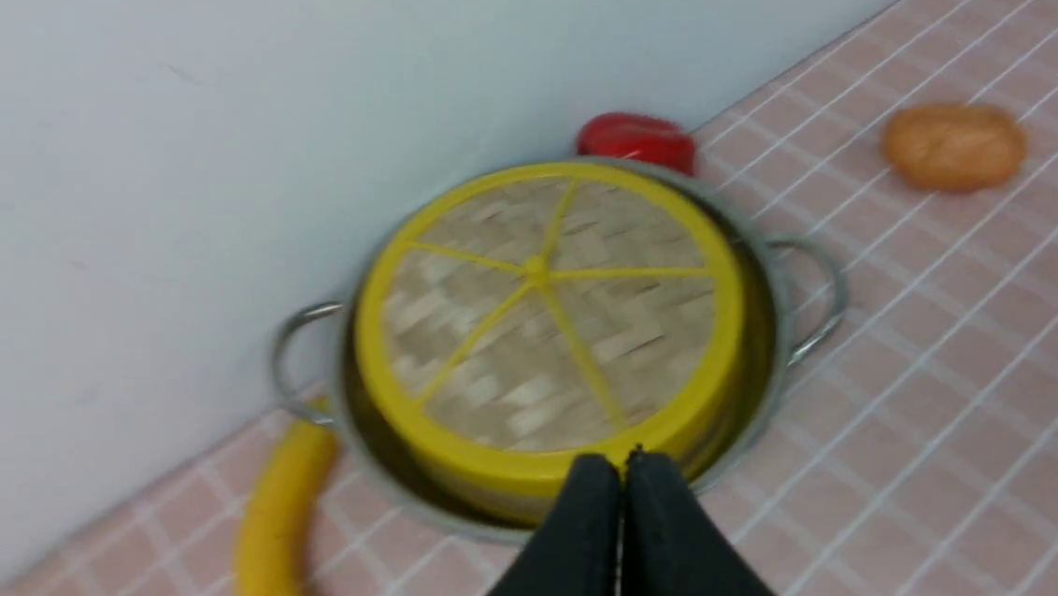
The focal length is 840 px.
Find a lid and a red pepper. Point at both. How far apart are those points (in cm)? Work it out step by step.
Lid: at (550, 313), depth ≈ 43.8 cm
Red pepper: at (621, 136), depth ≈ 56.8 cm
Difference across the image ≈ 12.5 cm
Depth difference = 56.8 − 43.8 = 13.0 cm
Distance = √(difference across the image² + depth difference²) = √(12.5² + 13.0²) = 18.0 cm
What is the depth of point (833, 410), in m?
0.495
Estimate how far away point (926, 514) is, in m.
0.450
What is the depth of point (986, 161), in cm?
56.4
